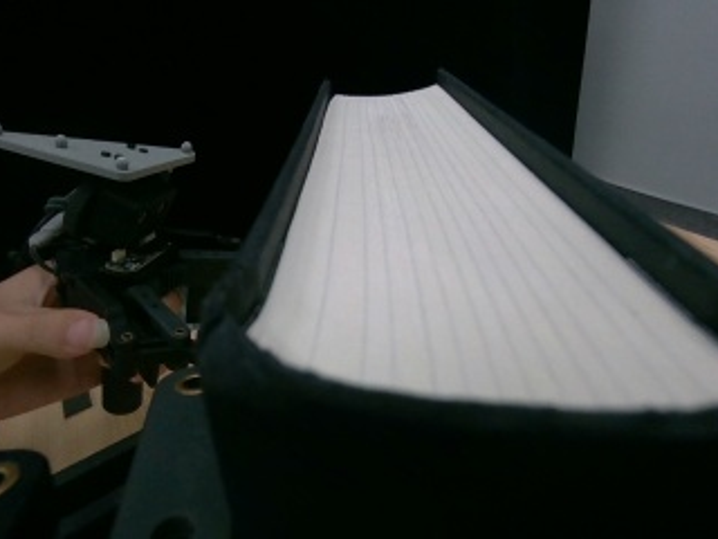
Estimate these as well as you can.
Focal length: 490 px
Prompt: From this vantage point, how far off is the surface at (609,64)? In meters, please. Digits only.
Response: 1.44

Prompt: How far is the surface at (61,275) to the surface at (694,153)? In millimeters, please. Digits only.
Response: 1600

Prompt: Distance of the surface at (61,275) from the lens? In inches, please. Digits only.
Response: 9

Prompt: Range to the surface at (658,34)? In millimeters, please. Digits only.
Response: 1305

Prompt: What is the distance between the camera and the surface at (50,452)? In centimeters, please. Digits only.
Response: 34

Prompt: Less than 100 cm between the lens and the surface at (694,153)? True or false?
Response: False.

